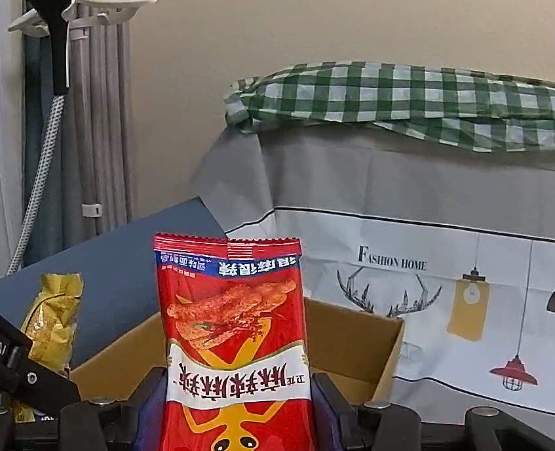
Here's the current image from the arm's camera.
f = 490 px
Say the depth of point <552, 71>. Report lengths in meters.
0.850 m.

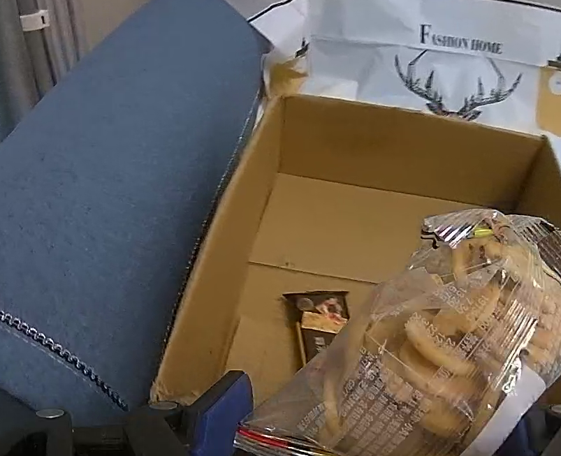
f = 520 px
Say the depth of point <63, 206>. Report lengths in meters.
0.340 m.

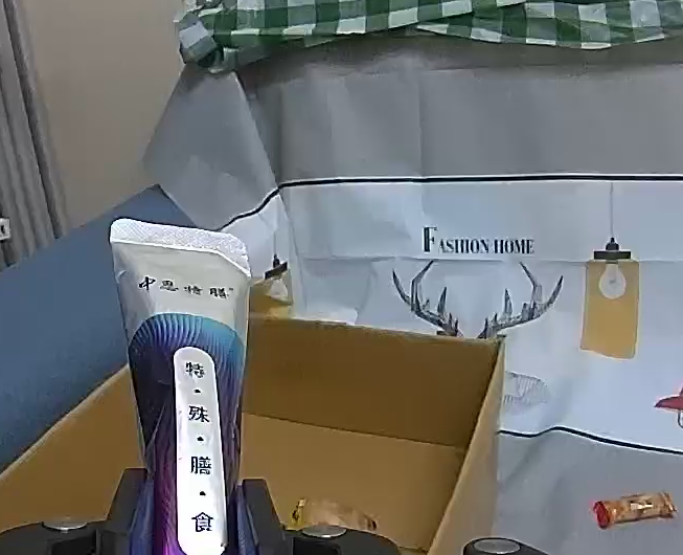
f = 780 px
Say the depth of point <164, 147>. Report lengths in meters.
0.935 m.

